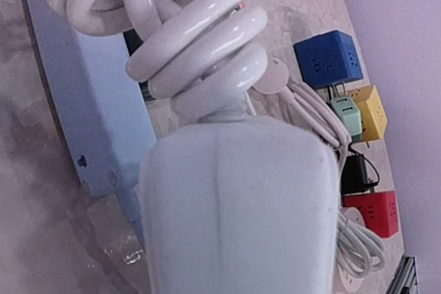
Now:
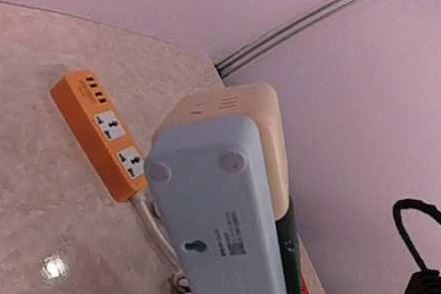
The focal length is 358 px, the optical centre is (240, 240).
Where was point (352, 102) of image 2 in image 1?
out of view
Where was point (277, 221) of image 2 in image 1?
moved
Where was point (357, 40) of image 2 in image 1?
out of view
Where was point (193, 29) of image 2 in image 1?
out of view
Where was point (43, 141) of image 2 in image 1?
out of view
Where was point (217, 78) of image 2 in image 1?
out of view
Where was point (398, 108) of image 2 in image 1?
out of view
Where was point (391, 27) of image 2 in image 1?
out of view
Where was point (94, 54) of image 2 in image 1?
out of view
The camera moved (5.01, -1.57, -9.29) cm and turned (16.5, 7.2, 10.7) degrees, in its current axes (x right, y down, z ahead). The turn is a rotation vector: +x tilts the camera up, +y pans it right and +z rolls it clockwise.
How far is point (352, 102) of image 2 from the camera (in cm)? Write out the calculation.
In image 1: out of view, so can't triangulate
Depth: about 75.6 cm
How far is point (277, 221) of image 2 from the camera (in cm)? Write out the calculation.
In image 1: it moved, so can't triangulate
Depth: about 17.1 cm
